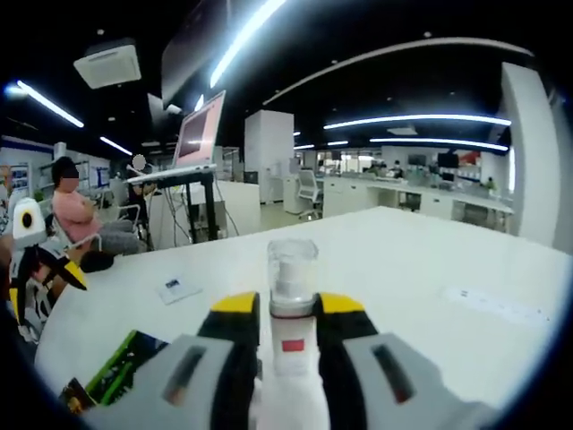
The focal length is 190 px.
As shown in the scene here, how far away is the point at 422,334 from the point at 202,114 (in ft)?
2.544

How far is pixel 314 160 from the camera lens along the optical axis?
15.527 ft

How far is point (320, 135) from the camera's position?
15.466ft

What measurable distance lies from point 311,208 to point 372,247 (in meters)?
3.102

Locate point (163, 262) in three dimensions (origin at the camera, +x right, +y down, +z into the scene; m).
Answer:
(-0.248, 0.101, 0.313)

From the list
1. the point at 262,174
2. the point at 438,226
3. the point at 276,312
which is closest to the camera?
the point at 276,312

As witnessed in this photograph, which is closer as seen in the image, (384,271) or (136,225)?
(384,271)

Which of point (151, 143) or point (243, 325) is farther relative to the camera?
point (151, 143)

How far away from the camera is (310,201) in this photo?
341.0cm

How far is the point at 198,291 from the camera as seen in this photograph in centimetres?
23.6

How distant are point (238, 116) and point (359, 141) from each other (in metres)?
3.303

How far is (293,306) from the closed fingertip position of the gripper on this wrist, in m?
0.037

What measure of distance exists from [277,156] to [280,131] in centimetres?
65.6

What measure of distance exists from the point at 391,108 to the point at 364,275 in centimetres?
444.0

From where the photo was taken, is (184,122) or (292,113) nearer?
(184,122)

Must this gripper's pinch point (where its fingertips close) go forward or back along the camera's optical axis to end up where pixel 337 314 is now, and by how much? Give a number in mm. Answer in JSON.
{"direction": "back", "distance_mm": 47}

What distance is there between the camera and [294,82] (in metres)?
2.944

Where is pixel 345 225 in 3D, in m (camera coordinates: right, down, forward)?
(0.182, 0.040, 0.556)

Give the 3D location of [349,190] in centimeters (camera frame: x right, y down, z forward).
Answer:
(87.1, -29.6, 245.1)

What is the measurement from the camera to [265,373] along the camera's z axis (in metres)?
0.117

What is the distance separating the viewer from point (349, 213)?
2.304 feet

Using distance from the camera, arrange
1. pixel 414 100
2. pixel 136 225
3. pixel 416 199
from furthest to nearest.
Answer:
pixel 414 100, pixel 416 199, pixel 136 225

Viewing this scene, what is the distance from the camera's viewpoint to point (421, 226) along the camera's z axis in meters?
0.517

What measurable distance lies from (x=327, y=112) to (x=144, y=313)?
5.044m

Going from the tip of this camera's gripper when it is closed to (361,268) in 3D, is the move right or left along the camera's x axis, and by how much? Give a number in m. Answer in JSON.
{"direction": "right", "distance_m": 0.121}

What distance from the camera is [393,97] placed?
2.792m

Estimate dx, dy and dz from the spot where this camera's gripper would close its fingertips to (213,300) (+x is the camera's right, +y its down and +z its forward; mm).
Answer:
(-108, 64, 92)
